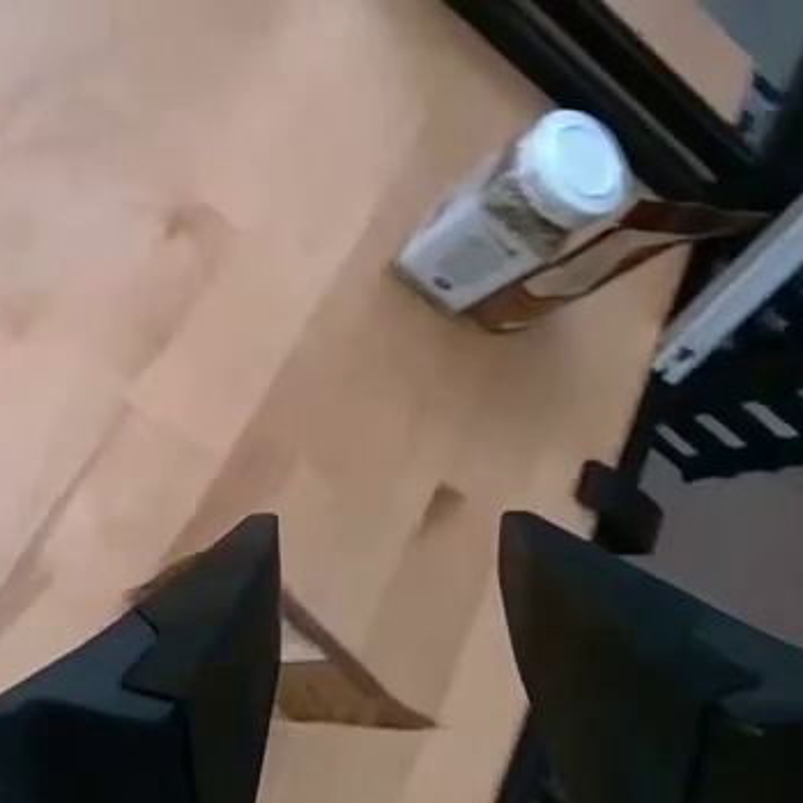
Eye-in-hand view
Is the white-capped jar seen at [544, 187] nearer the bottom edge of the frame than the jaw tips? No.
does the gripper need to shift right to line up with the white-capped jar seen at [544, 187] yes
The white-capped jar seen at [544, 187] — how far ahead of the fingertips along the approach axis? For the fingertips to be even with the white-capped jar seen at [544, 187], the arm must advance 0.200 meters.
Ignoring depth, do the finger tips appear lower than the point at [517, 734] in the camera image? No.
